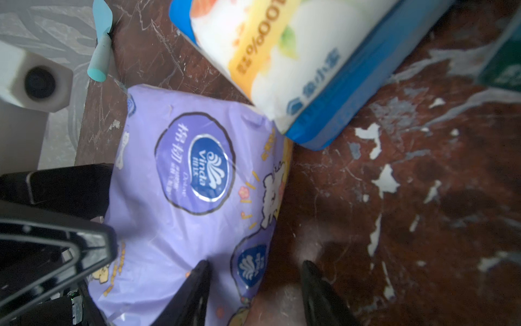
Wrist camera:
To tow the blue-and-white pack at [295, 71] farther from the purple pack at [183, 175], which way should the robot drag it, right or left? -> right
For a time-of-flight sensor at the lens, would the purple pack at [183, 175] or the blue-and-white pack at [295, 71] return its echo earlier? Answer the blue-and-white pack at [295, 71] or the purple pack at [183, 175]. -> the blue-and-white pack
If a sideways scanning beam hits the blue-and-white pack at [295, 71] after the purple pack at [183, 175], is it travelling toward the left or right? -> right
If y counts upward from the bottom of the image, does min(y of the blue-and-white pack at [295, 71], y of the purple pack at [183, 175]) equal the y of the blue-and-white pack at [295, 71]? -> no
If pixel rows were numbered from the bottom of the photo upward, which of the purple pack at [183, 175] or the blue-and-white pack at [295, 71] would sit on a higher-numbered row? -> the blue-and-white pack
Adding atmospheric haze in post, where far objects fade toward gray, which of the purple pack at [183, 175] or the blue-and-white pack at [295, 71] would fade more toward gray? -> the purple pack
